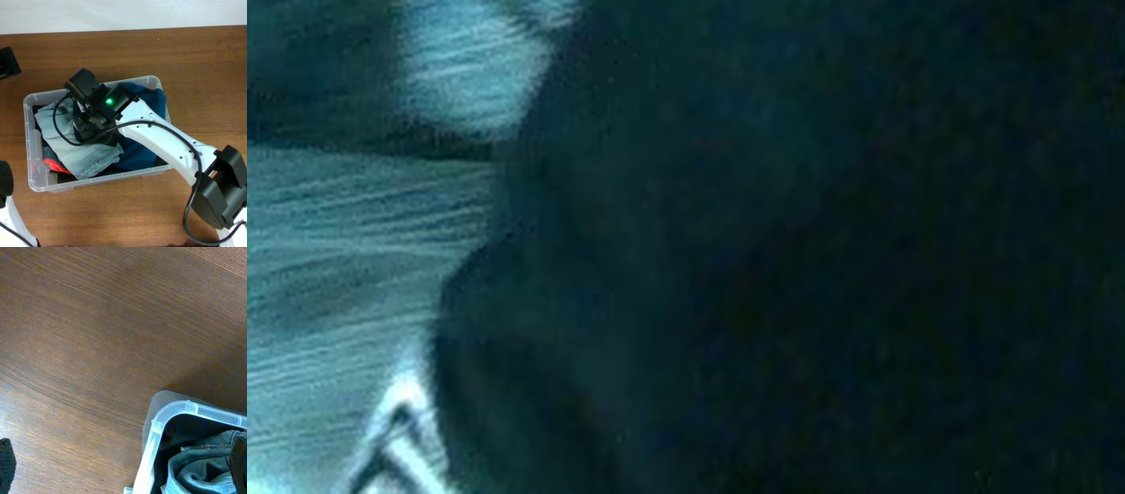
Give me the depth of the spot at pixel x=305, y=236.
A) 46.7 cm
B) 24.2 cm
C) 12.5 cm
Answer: C
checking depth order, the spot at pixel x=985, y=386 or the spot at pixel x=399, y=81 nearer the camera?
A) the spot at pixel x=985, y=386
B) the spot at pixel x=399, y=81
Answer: A
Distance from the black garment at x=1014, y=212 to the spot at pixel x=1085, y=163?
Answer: 0.9 cm
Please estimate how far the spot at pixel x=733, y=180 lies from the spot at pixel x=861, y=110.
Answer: 1.5 cm
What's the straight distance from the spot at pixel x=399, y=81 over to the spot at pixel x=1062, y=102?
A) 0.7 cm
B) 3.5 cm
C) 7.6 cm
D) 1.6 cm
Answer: C
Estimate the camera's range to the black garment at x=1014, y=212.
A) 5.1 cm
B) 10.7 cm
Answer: B
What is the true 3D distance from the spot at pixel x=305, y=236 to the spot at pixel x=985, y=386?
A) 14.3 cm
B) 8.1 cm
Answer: B
